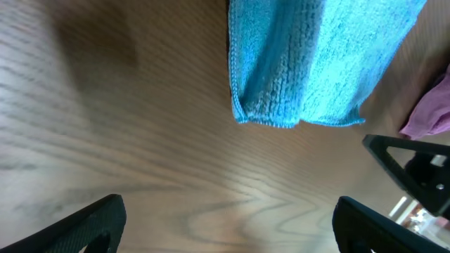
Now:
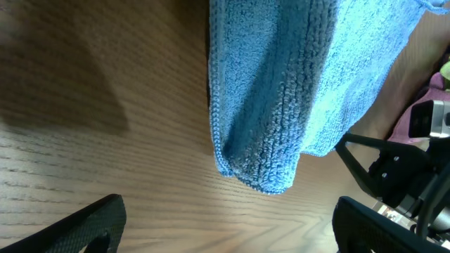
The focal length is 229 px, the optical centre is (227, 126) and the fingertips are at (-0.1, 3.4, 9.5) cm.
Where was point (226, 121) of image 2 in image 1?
[242, 75]
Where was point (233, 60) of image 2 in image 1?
[248, 18]
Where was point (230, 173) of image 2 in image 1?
[245, 119]
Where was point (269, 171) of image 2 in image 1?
[278, 106]
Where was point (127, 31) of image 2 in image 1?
out of view
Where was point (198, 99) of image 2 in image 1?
[219, 52]
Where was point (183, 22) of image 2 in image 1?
out of view
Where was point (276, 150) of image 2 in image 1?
[284, 88]
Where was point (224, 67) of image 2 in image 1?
[241, 23]
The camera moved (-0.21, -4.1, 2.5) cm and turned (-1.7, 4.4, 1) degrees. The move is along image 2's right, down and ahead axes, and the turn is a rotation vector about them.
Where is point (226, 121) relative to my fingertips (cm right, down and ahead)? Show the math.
Same point in image 1: (242, 75)
Lens distortion: small
With the camera's turn undone = (242, 75) rotated by (1.7, -4.4, -1) degrees = (223, 68)
Parallax in y = 68 - 121 = -53 px
Pixels from centre = 68 - 126 = -58 px
Depth = (focal length * move down - pixels from centre * move ahead) / parallax = (229 * (-4.1) - (-58) * 2.5) / (-53) = (-938.9 - (-145)) / (-53) = -793.9 / (-53) = 15.0 cm
Right of the camera = (x - centre x) * depth / focal length = (226 - 227) * 15.0 / 229 = -0.1 cm
Down from the camera = (y - centre y) * depth / focal length = (121 - 126) * 15.0 / 229 = -0.3 cm
From the fingertips = (right, down, depth) - fingertips = (-0.1, -0.3, 15.0) - (-0.1, 3.4, 9.5) = (0.0, -3.7, 5.5) cm
Between the fingers? no
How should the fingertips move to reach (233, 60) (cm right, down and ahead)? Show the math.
Same point in image 1: (248, 18)
Lens distortion: small
With the camera's turn undone = (248, 18) rotated by (1.7, -4.4, -1) degrees = (229, 10)
Parallax in y = 10 - 60 = -50 px
Pixels from centre = 10 - 126 = -116 px
Depth = (focal length * move down - pixels from centre * move ahead) / parallax = (229 * (-4.1) - (-116) * 2.5) / (-50) = (-938.9 - (-290)) / (-50) = -648.9 / (-50) = 13.0 cm
Right of the camera = (x - centre x) * depth / focal length = (233 - 227) * 13.0 / 229 = 0.3 cm
Down from the camera = (y - centre y) * depth / focal length = (60 - 126) * 13.0 / 229 = -3.7 cm
From the fingertips = (right, down, depth) - fingertips = (0.3, -3.7, 13.0) - (-0.1, 3.4, 9.5) = (0.4, -7.1, 3.5) cm
Between the fingers? no
